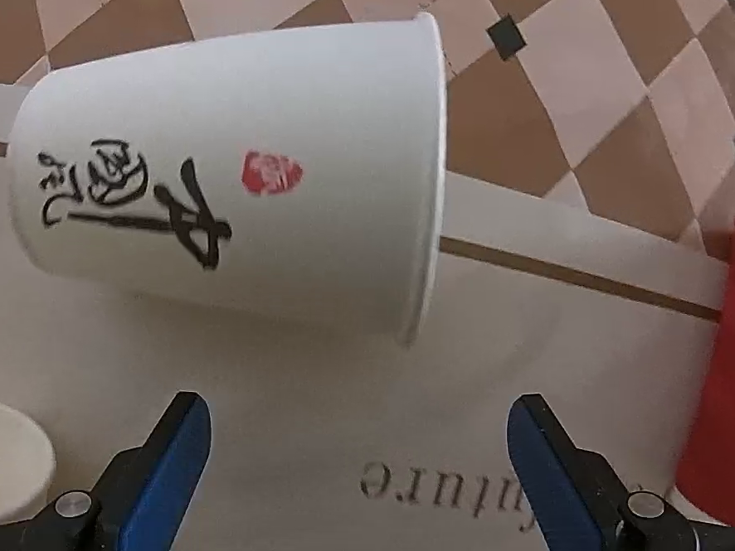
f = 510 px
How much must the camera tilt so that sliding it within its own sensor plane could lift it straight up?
81°
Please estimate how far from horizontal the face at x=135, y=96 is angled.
20°
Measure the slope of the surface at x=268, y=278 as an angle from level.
50°
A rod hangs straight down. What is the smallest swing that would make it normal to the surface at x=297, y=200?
25°
